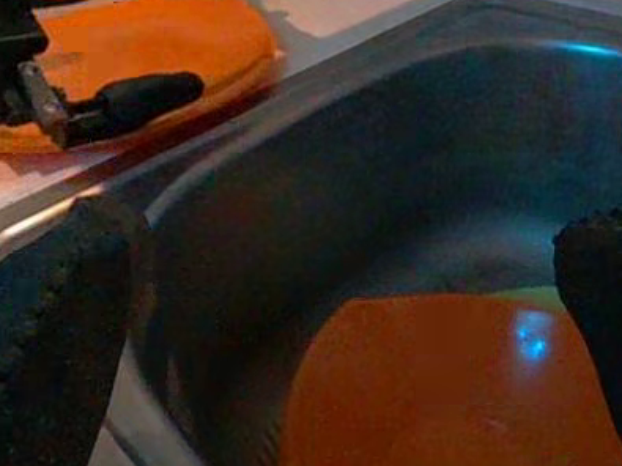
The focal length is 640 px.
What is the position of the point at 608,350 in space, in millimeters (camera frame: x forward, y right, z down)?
(90, 42, 16)

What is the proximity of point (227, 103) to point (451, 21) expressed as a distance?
181mm

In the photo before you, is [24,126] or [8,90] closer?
[8,90]

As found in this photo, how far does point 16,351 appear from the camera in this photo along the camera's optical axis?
0.212 feet

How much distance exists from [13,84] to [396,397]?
245 millimetres

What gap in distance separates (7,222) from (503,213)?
332mm

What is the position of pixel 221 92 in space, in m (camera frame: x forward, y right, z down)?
(0.348, -0.050, -0.079)

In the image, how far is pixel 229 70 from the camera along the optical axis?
0.379 m

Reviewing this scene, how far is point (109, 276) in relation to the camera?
85mm

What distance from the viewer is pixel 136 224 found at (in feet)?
0.311

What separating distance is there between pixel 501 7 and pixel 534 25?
0.036 m

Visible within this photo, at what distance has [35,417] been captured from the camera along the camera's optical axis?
6.9 centimetres

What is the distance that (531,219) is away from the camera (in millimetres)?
462

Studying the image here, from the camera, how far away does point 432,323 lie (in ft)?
1.202

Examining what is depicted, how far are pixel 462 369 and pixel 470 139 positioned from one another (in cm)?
16.1

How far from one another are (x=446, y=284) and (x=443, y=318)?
0.093 metres

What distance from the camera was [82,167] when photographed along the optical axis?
32.0 cm

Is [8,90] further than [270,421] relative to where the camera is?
No

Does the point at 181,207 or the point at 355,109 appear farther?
the point at 355,109

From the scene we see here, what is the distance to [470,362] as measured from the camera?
1.203ft

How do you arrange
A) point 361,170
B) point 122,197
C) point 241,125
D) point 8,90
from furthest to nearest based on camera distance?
point 361,170 > point 241,125 > point 122,197 > point 8,90

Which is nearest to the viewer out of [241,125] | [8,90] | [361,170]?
[8,90]

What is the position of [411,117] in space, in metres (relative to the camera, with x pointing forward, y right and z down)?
(0.413, 0.066, -0.076)
